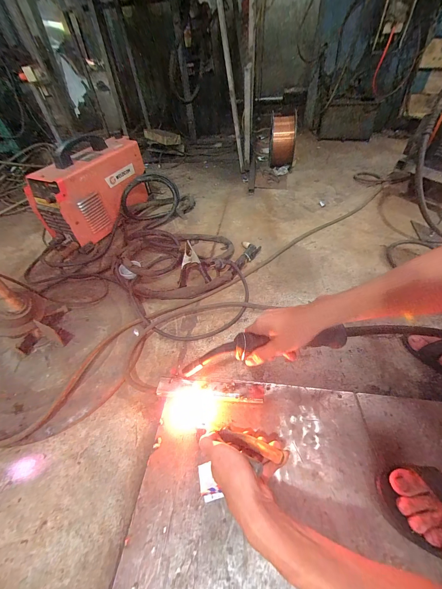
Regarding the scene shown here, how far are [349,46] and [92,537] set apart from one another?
2.025m

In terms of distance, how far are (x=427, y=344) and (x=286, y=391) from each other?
0.324 m

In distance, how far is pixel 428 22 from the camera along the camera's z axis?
3.438 ft

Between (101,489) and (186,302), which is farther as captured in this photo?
(186,302)

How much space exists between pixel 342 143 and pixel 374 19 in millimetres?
497

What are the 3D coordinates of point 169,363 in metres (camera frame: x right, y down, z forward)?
(-0.123, 0.163, 0.566)

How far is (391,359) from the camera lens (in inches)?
20.89

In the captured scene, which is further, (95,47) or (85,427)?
(95,47)

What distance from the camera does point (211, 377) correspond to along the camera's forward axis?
52.0 centimetres

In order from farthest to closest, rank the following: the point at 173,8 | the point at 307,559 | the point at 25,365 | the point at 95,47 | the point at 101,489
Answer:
the point at 95,47 → the point at 173,8 → the point at 25,365 → the point at 101,489 → the point at 307,559

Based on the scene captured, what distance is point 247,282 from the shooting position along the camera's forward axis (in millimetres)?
716

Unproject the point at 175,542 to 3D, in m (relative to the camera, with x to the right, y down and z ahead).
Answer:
(-0.065, 0.349, 0.337)

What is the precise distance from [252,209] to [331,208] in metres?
0.319

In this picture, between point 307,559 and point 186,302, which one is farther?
point 186,302

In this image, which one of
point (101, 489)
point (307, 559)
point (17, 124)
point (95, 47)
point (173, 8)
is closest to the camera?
point (307, 559)

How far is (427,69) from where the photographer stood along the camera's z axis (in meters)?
1.167

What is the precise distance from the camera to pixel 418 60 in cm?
114.9

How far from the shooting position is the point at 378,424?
1.350ft

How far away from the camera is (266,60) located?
5.671ft

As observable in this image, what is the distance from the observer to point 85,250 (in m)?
0.850

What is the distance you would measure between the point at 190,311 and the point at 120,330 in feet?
0.596

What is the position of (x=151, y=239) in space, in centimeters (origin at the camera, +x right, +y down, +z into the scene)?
(-24.1, -19.0, 82.6)

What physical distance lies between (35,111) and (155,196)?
3.611 feet
